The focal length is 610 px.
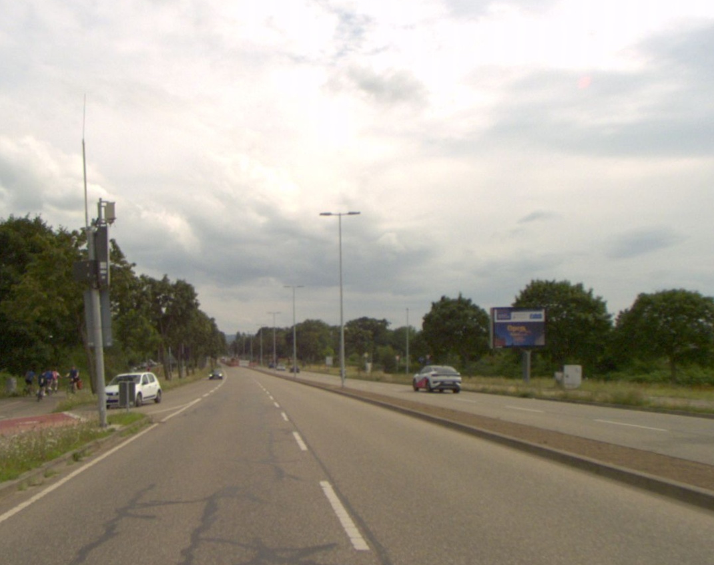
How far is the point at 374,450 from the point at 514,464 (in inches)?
116

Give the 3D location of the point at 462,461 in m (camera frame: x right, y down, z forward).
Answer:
(1.78, 3.16, 10.74)

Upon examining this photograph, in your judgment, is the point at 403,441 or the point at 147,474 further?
the point at 403,441

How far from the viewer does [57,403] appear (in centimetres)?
2838

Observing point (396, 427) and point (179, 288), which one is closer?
point (396, 427)

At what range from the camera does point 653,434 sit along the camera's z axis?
16.0 meters

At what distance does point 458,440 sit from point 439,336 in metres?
68.3

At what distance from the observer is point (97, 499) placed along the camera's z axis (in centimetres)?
712

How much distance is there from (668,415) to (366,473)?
15.6 m

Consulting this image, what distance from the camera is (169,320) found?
56955mm

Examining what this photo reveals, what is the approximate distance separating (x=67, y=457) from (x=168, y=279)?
46.9m

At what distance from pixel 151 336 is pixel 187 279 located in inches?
593

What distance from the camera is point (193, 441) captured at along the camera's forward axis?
12.7 meters

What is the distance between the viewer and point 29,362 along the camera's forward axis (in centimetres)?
3641

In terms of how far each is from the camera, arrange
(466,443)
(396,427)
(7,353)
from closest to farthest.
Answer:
1. (466,443)
2. (396,427)
3. (7,353)

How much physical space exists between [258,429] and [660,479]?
9489 mm

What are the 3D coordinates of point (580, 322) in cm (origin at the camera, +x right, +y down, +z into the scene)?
(2367, 480, 7143)

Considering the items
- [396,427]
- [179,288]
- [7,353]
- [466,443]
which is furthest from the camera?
[179,288]

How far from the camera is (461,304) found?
8150cm

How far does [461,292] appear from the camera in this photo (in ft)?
270

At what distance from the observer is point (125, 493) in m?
7.48

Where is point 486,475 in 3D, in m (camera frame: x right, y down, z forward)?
(1.90, 2.95, 9.33)
